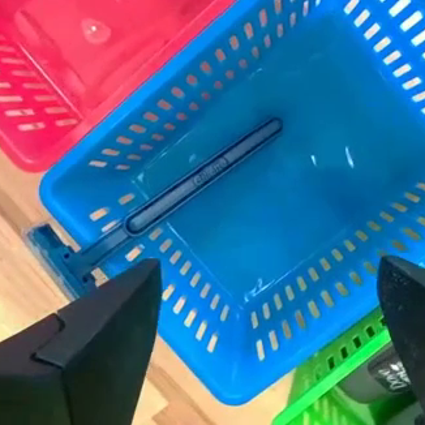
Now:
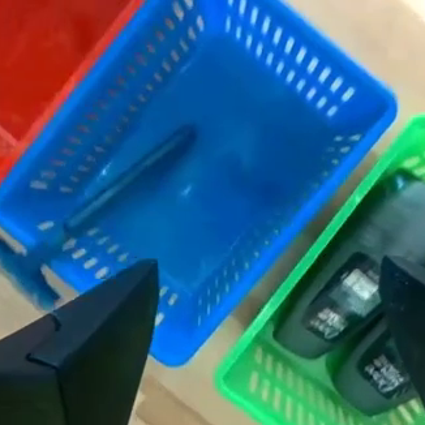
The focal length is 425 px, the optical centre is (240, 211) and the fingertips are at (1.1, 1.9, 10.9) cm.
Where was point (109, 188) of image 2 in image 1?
[182, 182]
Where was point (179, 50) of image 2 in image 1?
[286, 25]
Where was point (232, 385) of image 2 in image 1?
out of view
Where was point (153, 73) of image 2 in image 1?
[252, 48]
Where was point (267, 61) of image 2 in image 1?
[386, 60]
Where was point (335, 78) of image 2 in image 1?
out of view
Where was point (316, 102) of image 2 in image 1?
out of view
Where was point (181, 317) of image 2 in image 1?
[235, 341]
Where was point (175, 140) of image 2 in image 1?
[262, 133]
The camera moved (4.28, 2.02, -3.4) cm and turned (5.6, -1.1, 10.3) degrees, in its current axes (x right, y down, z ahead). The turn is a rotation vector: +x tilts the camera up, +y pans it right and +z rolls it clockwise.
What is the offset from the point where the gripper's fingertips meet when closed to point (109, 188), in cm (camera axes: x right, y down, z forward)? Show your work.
Same point in image 1: (182, 182)
Lens distortion: small
Without the rotation = (182, 182) rotated by (-5.6, 1.1, -10.3) degrees = (190, 233)
Parallax in x = 190 - 109 = 81 px
Pixels from centre = 190 - 240 = -50 px
Depth = (focal length · move right - pixels from centre · move ahead) / parallax = (425 · 4.28 - (-50) · (-3.4)) / 81 = (1819 - 170) / 81 = 1649 / 81 = 20.4 cm
Right of the camera = (x - centre x) · depth / focal length = (109 - 240) · 20.4 / 425 = -6.3 cm
Down from the camera = (y - centre y) · depth / focal length = (188 - 211) · 20.4 / 425 = -1.1 cm
Offset = (right, down, depth) - fingertips = (-6.3, -1.1, 20.4) - (1.1, 1.9, 10.9) = (-7.4, -3.0, 9.5) cm
If I closed now, would that point be between the fingertips? no
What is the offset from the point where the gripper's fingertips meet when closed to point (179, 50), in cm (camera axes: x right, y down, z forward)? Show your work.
Same point in image 1: (286, 25)
Lens distortion: small
Without the rotation = (286, 25) rotated by (-5.6, 1.1, -10.3) degrees = (263, 67)
Parallax in x = 263 - 179 = 84 px
Pixels from centre = 263 - 240 = 23 px
Depth = (focal length · move right - pixels from centre · move ahead) / parallax = (425 · 4.28 - 23 · (-3.4)) / 84 = (1819 - (-78.2)) / 84 = 1897.2 / 84 = 22.6 cm
Right of the camera = (x - centre x) · depth / focal length = (179 - 240) · 22.6 / 425 = -3.2 cm
Down from the camera = (y - centre y) · depth / focal length = (50 - 211) · 22.6 / 425 = -8.6 cm
Offset = (right, down, depth) - fingertips = (-3.2, -8.6, 22.6) - (1.1, 1.9, 10.9) = (-4.3, -10.5, 11.7) cm
If I closed now, would that point be between the fingertips? no
